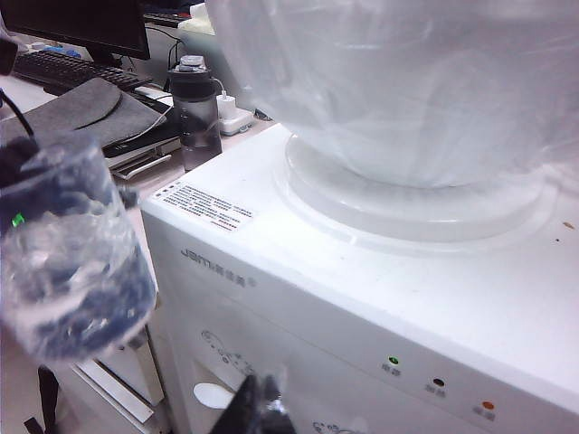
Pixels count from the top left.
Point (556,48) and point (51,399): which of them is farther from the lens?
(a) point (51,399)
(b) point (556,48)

a

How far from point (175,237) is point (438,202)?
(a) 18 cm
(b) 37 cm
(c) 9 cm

a

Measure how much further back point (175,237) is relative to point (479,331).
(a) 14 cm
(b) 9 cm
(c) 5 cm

b

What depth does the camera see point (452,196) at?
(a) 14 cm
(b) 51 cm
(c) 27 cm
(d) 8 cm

c

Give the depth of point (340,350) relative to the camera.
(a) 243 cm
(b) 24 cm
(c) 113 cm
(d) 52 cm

b

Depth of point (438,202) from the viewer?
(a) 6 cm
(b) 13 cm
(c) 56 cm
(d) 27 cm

d

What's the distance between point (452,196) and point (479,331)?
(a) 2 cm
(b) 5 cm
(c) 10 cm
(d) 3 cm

c

